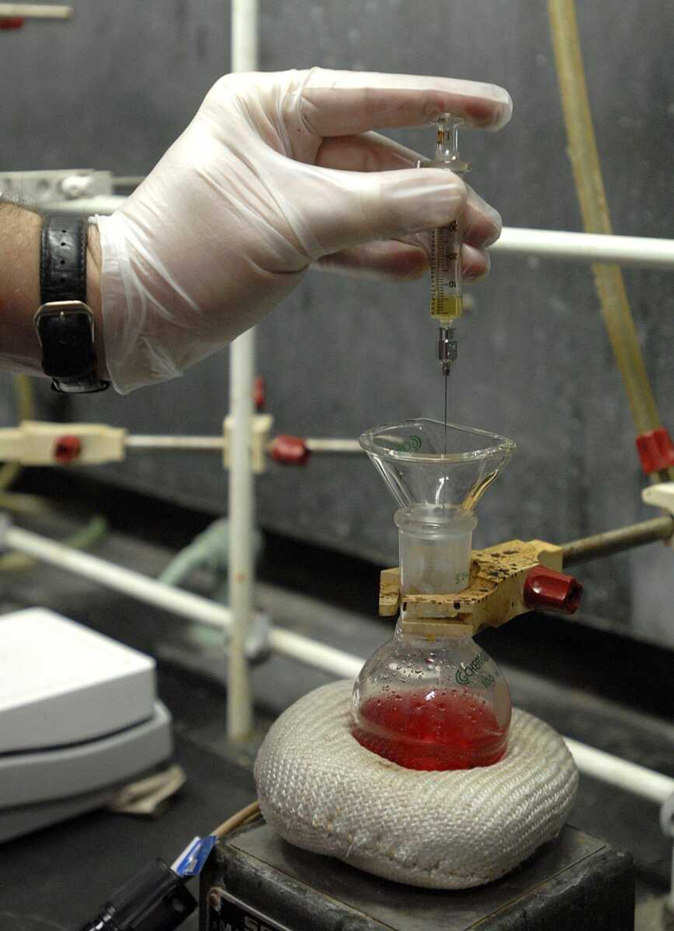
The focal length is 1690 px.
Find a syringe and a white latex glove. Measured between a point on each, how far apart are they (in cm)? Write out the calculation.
Syringe: at (448, 248), depth ≈ 65.1 cm
White latex glove: at (278, 208), depth ≈ 63.6 cm
Offset across the image ≈ 6.6 cm
Depth offset = 65.1 - 63.6 = 1.5 cm
Straight-line distance = √(offset across the image² + depth offset²) = √(6.6² + 1.5²) = 6.8 cm
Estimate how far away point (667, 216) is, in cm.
92.2
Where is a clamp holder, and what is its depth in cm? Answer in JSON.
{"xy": [486, 592], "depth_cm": 60.8}
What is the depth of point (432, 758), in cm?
61.4
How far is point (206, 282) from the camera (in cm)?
64.5
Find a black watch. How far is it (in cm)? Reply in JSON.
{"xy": [66, 308], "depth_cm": 64.0}
